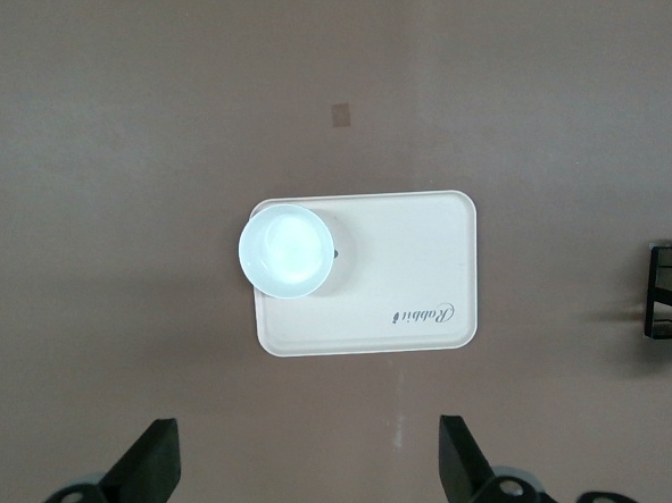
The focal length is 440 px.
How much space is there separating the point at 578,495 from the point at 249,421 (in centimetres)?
50.4

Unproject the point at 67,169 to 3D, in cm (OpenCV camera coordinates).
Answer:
(-36.3, -11.1, 59.6)

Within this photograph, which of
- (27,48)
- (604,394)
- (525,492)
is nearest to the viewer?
(525,492)

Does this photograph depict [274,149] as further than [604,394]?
No

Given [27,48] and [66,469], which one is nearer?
[27,48]

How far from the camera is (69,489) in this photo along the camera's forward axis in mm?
105

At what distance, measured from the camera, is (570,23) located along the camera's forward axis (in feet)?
1.87

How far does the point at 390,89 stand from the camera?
58.1cm

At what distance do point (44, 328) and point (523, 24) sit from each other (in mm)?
774

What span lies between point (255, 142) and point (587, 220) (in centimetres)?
46.5

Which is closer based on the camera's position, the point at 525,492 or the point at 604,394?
the point at 525,492

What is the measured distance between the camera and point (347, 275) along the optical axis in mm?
610

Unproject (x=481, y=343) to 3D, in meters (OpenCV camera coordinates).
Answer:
(0.207, 0.131, 0.621)

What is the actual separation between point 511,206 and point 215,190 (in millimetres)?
402

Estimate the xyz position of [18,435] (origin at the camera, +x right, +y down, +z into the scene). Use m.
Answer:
(-0.466, 0.271, 0.641)

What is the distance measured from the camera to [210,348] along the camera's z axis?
624 millimetres

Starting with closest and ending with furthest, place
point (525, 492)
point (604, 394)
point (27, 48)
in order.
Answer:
point (525, 492) → point (27, 48) → point (604, 394)

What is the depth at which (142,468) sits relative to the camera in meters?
0.12

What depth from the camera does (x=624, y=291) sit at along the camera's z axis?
611 mm

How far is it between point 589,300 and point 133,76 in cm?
69.2

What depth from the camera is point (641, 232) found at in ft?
1.97

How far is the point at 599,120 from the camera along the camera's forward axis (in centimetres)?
58.4

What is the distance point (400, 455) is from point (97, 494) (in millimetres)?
608
